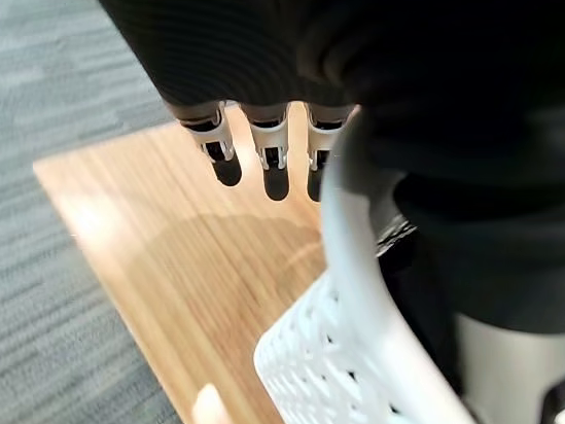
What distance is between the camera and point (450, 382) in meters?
0.084

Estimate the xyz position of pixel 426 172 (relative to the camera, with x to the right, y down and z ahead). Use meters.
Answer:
(0.028, -0.008, 0.061)

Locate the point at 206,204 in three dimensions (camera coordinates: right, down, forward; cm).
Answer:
(-6.6, -0.6, 28.4)

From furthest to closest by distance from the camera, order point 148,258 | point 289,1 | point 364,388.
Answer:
point 148,258, point 364,388, point 289,1

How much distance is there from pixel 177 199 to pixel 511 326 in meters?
0.258

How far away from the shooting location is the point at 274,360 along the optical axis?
193mm

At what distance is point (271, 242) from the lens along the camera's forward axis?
28.1cm

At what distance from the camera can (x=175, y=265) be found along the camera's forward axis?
0.254 m

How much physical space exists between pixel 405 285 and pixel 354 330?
24 mm

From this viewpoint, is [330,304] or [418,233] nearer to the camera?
[418,233]

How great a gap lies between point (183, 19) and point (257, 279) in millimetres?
217

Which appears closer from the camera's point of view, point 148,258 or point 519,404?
point 519,404

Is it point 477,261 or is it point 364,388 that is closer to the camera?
point 477,261

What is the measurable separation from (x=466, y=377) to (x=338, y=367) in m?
0.048

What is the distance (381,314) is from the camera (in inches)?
3.08

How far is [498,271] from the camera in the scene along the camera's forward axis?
0.061 m

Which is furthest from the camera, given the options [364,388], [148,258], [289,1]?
[148,258]

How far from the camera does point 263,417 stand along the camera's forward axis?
0.718 ft

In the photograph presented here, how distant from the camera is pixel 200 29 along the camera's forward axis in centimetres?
6.9

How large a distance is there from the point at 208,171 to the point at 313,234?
0.111m

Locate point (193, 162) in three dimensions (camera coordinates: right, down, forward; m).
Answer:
(-0.080, -0.044, 0.299)

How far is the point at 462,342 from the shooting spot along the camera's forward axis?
0.254 feet

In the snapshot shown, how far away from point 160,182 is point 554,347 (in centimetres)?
27.9
